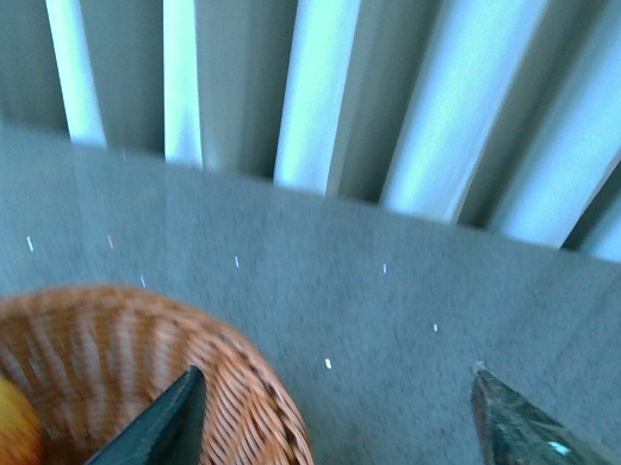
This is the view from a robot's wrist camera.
### How far is the wicker basket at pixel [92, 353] displaced sideways from the gripper fingers (cm)? Use signs: + is left.
+12.6

### How much approach distance remains between the fingertips and the wicker basket (cm)?
14.4

